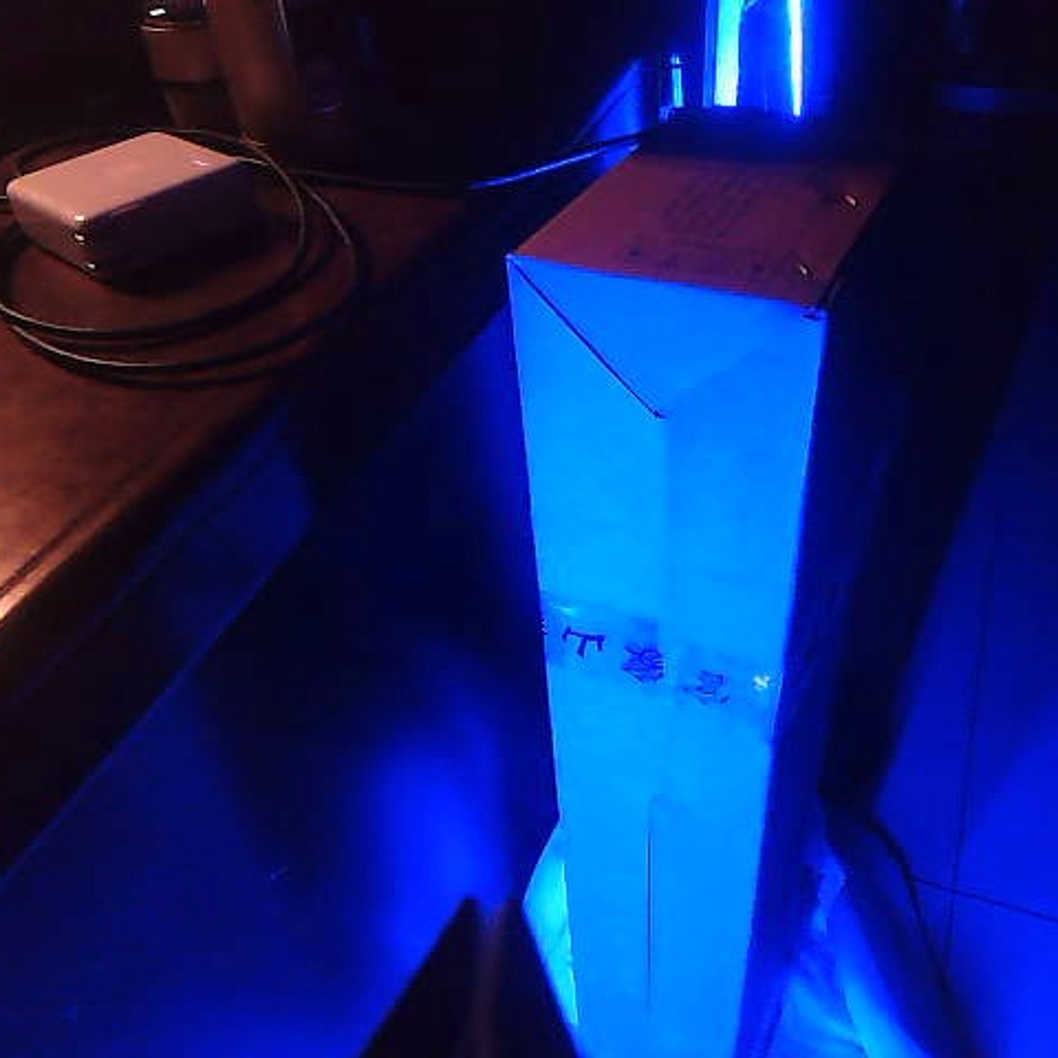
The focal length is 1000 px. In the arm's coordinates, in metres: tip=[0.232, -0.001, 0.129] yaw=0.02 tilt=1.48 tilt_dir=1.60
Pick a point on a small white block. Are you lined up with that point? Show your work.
Small white block: pixel (137, 199)
Where the gripper would land if it went straight down: below the image
Offset right in the image ≈ -0.184 m
Offset up in the image ≈ 0.355 m
Image right, in the arm's axes = (cos(yaw), sin(yaw)) = (cos(0.02), sin(0.02)) = (1.000, 0.020)
Image up, in the arm's axes = (-sin(yaw), cos(yaw)) = (-0.020, 1.000)
Move = offset right × image right + offset up × image up = -0.184 × (1.000, 0.020) + 0.355 × (-0.020, 1.000) = (-0.191, 0.351) m
New position = tip + move = (0.232, -0.001) + (-0.191, 0.351) = (0.041, 0.350) m
Length of the move = √((-0.191)² + 0.351²) = 0.400 m
Lined up (within 0.02 m)? 0.400 ≥ 0.02, so no
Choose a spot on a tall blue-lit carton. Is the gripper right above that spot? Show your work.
Tall blue-lit carton: pixel (693, 620)
Where the gripper would land if it went straight down: below the image
Offset right in the image ≈ 0.035 m
Offset up in the image ≈ 0.254 m
Image right, in the arm's axes = (cos(yaw), sin(yaw)) = (cos(0.02), sin(0.02)) = (1.000, 0.020)
Image up, in the arm's axes = (-sin(yaw), cos(yaw)) = (-0.020, 1.000)
Move = offset right × image right + offset up × image up = 0.035 × (1.000, 0.020) + 0.254 × (-0.020, 1.000) = (0.030, 0.255) m
New position = tip + move = (0.232, -0.001) + (0.030, 0.255) = (0.262, 0.254) m
Length of the move = √(0.030² + 0.255²) = 0.257 m
Lined up (within 0.02 m)? 0.257 ≥ 0.02, so no
